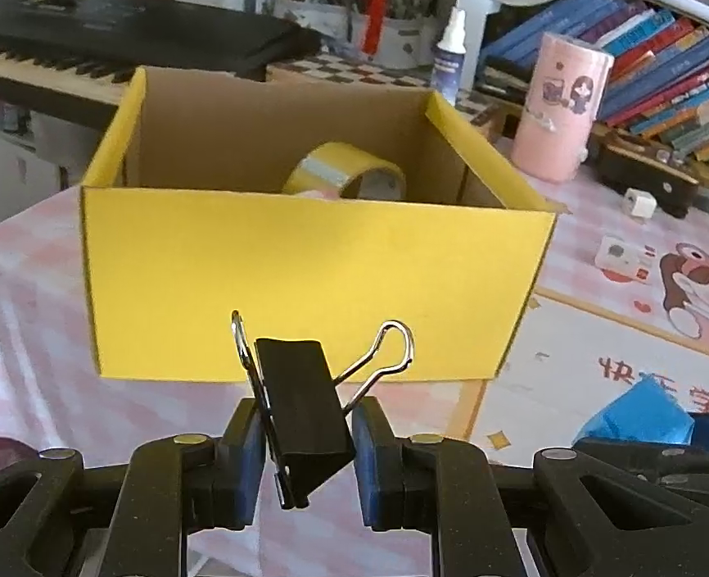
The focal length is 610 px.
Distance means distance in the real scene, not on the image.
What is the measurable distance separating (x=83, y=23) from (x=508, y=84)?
659 mm

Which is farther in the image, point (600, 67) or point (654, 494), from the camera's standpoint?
point (600, 67)

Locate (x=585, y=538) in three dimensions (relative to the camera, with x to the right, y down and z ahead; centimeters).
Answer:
(3.0, 3.2, 7.0)

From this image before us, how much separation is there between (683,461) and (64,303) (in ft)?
1.200

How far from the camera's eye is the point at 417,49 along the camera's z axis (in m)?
0.966

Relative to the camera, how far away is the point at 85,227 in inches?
10.18

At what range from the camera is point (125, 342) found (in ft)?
0.989

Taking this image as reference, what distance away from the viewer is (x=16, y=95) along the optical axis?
0.705 meters

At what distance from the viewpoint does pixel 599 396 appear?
0.379 m

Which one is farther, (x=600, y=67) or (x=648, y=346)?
(x=600, y=67)

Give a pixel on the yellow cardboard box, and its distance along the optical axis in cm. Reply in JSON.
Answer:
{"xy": [312, 282], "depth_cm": 30.0}

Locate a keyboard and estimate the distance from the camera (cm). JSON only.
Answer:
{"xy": [83, 28], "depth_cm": 82.3}

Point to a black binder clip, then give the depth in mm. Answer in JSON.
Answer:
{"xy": [304, 413], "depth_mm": 137}

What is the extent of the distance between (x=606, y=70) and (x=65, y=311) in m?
0.591

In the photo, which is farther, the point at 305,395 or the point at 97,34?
the point at 97,34

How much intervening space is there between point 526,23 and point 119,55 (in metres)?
0.576

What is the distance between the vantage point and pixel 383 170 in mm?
434

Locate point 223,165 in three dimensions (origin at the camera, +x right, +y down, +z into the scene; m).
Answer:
(-0.104, -0.098, 0.473)

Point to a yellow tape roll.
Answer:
(349, 179)

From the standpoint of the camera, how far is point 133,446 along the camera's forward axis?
414 mm

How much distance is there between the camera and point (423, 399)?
0.351 meters
